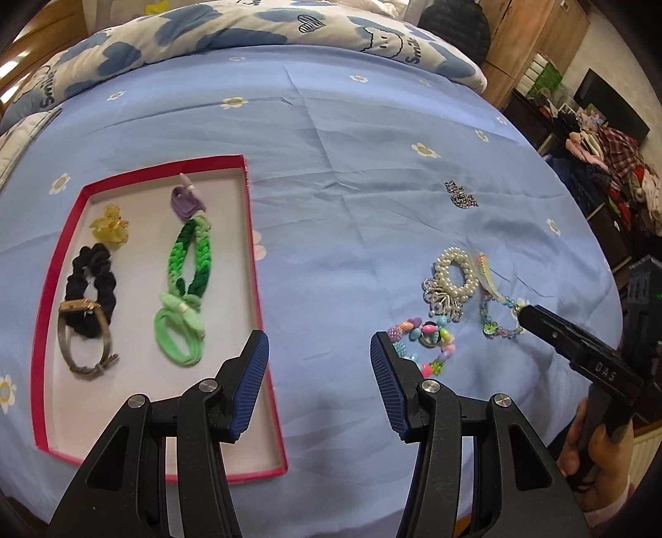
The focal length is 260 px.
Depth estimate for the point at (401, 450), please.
roughly 5.8 in
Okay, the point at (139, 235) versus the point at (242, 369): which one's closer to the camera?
the point at (242, 369)
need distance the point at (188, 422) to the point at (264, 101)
roughly 17.6 in
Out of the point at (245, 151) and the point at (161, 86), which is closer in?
the point at (245, 151)
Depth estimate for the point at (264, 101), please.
roughly 13.9 in
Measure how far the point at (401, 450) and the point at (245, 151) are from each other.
roughly 13.7 in
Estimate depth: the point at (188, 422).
roughly 2.2 in
